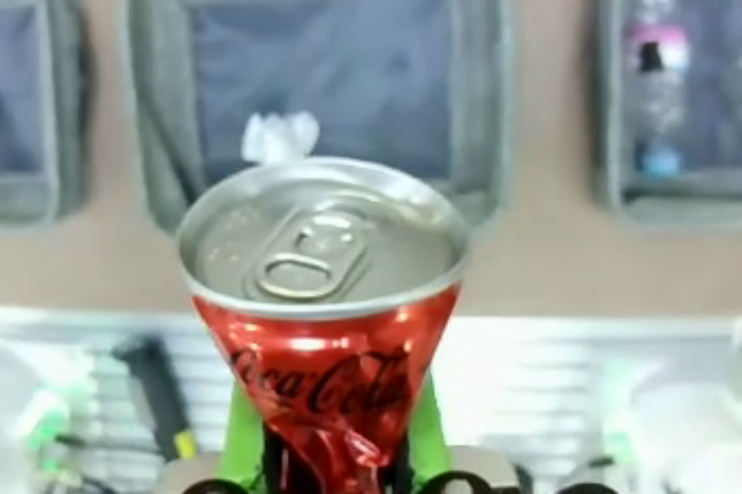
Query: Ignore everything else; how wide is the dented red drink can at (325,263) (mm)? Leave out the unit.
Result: 40
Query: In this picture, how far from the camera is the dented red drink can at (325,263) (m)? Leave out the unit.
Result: 0.120
